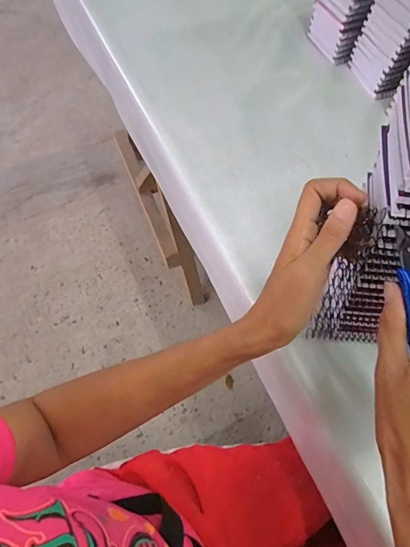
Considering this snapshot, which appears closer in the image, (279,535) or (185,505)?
(185,505)

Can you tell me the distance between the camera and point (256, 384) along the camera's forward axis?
3.875 feet

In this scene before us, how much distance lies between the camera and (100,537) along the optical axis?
0.835 ft

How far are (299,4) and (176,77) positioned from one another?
0.290m

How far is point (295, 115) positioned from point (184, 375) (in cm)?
45.7

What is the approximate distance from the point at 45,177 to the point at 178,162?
1.098m

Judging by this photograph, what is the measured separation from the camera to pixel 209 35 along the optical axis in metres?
0.675

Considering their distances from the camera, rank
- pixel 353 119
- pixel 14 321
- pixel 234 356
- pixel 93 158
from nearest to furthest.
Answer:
pixel 234 356
pixel 353 119
pixel 14 321
pixel 93 158

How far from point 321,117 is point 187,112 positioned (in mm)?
208

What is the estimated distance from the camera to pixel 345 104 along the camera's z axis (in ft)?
2.016

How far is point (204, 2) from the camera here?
0.721 metres

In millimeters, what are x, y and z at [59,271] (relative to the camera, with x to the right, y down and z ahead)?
(-495, -4, 1354)

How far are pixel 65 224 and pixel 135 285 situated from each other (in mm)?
365

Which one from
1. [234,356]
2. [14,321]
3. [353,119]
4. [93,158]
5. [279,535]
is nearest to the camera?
[234,356]

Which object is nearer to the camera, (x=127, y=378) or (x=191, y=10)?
(x=127, y=378)

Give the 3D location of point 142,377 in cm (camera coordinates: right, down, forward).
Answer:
(-5.2, 8.9, 32.6)

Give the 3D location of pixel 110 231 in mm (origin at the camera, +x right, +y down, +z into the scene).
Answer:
(-344, -153, 1440)

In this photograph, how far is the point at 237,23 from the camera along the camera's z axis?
68.8 centimetres

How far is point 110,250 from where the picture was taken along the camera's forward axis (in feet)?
4.636

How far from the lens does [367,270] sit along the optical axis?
1.039ft

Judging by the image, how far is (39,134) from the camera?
1.787 metres

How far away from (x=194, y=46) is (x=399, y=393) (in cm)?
64.9
